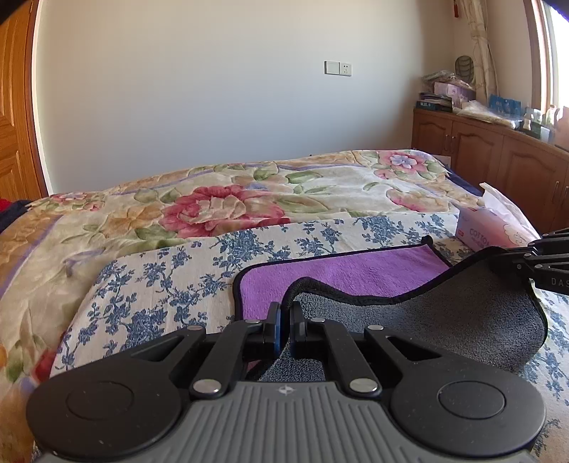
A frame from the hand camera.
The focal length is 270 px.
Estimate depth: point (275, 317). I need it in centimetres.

~11.6 centimeters

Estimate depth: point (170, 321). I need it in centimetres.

~24.1 centimeters

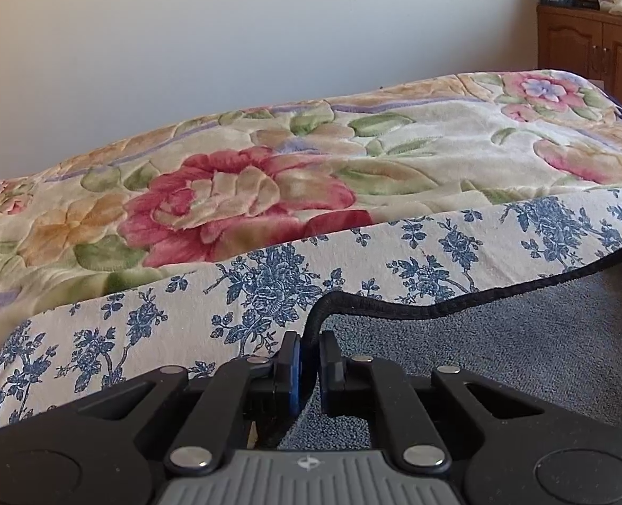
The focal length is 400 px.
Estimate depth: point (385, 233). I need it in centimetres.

~27.7 centimeters

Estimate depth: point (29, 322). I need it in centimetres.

~24.5 centimeters

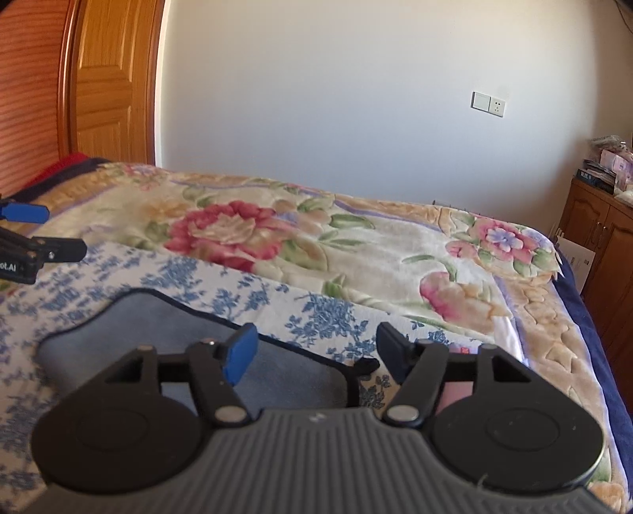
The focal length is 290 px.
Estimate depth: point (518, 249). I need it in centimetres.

~56.7 centimeters

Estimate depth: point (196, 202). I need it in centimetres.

~65.3 centimeters

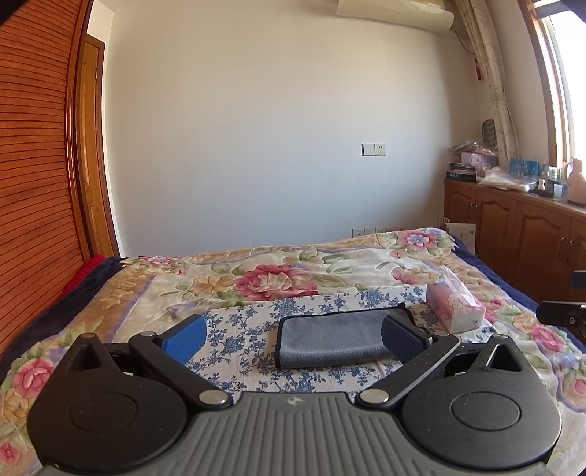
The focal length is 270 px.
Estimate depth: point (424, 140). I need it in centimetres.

~164.6 centimeters

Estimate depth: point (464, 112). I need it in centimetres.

~157.0 centimeters

